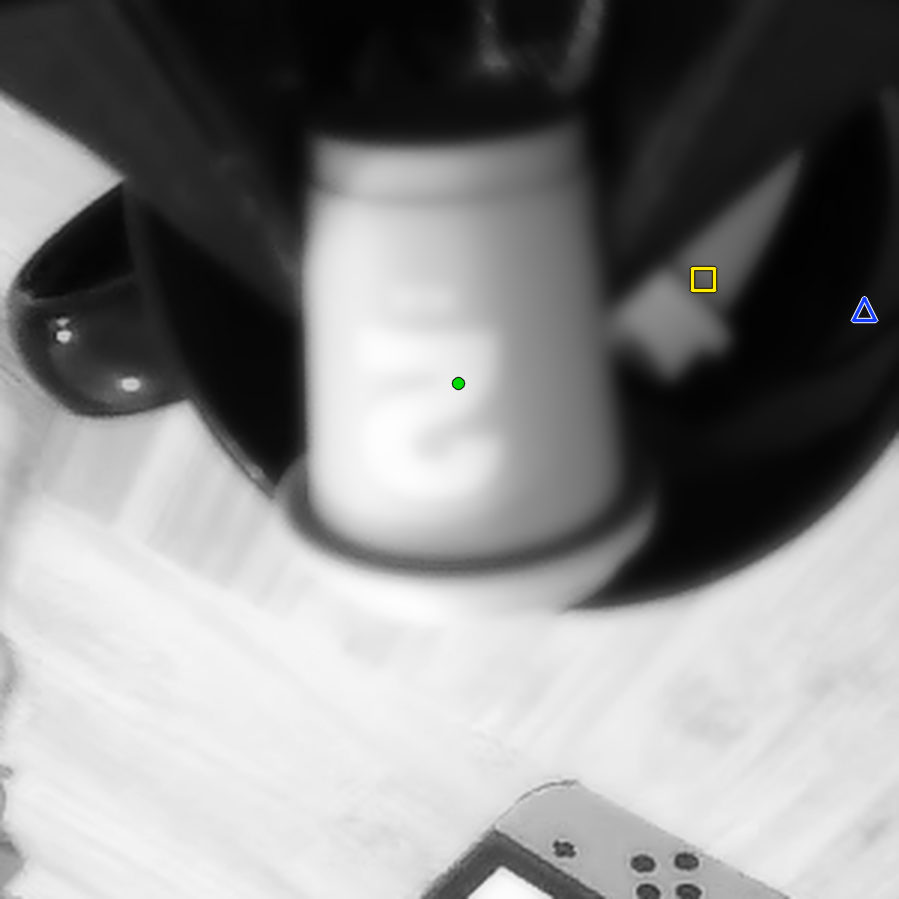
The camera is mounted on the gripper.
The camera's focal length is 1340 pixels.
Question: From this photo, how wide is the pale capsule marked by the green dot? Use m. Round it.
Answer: 0.03 metres

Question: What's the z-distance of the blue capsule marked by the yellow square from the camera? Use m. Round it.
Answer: 0.17 metres

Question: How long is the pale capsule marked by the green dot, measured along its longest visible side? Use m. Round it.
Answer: 0.04 metres

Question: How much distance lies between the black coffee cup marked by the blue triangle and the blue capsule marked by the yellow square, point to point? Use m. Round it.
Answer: 0.03 metres

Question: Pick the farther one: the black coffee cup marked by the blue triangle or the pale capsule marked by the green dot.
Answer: the black coffee cup

